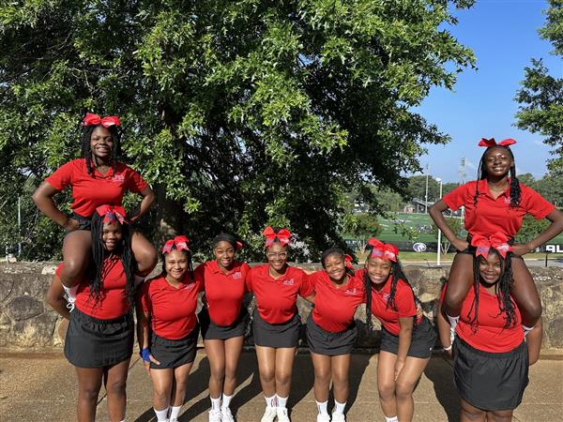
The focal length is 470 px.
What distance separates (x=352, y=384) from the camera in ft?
14.3

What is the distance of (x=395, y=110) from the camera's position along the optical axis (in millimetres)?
5836

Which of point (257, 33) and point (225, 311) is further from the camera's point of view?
point (257, 33)

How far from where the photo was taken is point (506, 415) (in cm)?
279

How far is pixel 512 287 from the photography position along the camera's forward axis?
2811 mm

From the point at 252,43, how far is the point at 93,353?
3.41m

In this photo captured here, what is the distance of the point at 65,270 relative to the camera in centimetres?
291

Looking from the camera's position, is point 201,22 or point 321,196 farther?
point 321,196

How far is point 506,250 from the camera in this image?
2773mm

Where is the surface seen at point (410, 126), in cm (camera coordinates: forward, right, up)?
(650, 180, 119)

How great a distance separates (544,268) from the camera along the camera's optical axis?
17.6 ft

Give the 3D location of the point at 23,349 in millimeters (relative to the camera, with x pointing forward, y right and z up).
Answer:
(4969, -2752, -1479)

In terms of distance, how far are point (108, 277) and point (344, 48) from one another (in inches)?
108

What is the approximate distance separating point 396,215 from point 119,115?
4479 mm

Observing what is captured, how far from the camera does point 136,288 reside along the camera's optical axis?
10.9 ft

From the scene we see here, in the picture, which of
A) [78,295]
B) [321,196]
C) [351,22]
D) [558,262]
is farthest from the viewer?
[558,262]

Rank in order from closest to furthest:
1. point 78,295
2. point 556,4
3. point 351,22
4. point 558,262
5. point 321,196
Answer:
point 78,295
point 351,22
point 321,196
point 556,4
point 558,262

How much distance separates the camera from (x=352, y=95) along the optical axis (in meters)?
6.00

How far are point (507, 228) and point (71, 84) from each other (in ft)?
17.1

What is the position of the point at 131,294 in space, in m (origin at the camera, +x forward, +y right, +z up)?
(3.16, -1.02, -0.57)

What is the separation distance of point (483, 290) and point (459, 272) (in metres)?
0.20

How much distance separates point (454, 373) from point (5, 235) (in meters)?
6.69

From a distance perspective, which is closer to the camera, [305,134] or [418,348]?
[418,348]
